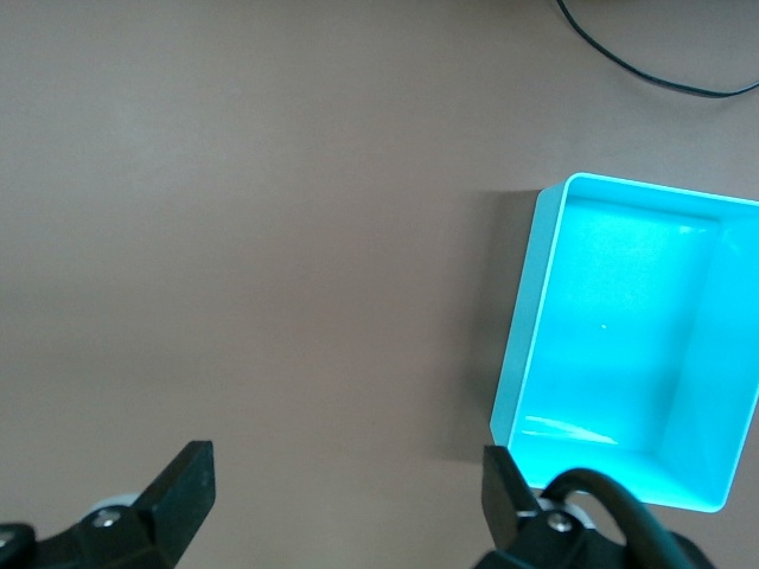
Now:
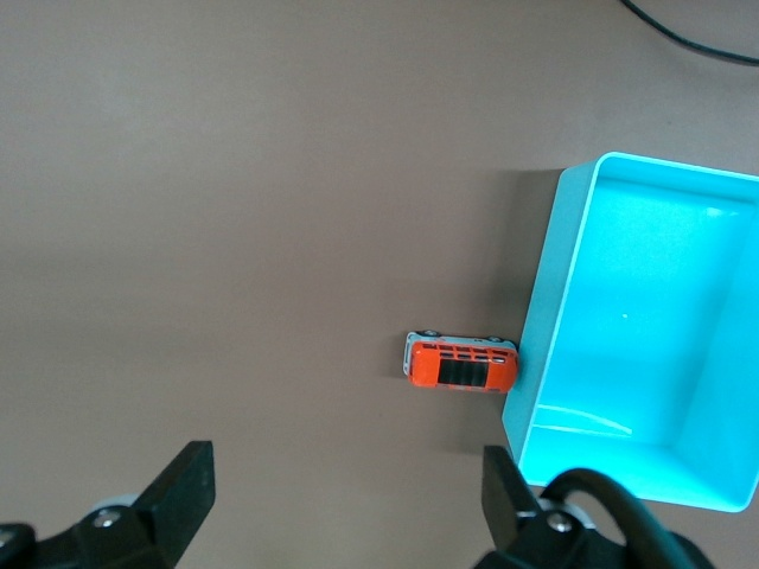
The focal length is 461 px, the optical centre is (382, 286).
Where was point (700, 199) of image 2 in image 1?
[668, 217]
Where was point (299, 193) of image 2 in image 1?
[296, 214]
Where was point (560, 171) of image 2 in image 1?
[537, 192]
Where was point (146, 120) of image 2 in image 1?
[157, 148]
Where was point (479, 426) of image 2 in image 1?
[468, 434]
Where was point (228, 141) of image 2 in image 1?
[232, 167]
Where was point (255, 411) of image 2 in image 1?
[254, 421]
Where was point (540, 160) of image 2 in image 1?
[518, 182]
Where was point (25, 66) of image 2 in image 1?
[50, 102]
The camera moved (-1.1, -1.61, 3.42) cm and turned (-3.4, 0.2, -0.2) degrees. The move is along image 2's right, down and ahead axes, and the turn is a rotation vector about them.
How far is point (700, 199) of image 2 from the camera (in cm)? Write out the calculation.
Same point in image 1: (668, 217)
Lens distortion: small
Without the rotation = (668, 217) rotated by (3.4, -0.2, 0.2) degrees = (669, 190)
Disparity in x = 669 − 700 = -31 px
Pixels from centre = 669 − 382 = 287 px
Depth = (focal length × move right − pixels from centre × move ahead) / disparity = (461 × (-1.1) − 287 × 3.42) / (-31) = (-507.1 − 981.54) / (-31) = -1488.64 / (-31) = 48.0 cm
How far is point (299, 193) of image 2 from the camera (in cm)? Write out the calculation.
Same point in image 1: (296, 214)
Lens distortion: small
Without the rotation = (296, 214) rotated by (3.4, -0.2, 0.2) degrees = (294, 185)
Disparity in y = 185 − 193 = -8 px, too small to triangulate
Depth ≈ 48.4 cm
